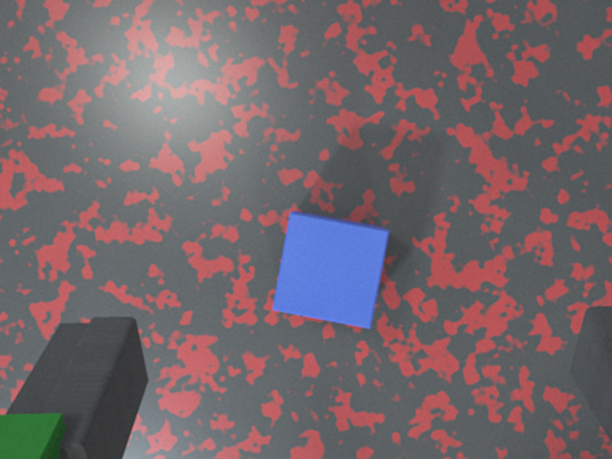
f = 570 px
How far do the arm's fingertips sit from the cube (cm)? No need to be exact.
8 cm
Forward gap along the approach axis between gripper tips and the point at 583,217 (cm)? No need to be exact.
11 cm
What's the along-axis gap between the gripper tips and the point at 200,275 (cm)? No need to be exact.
10 cm
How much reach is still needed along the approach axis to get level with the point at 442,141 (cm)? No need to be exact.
12 cm
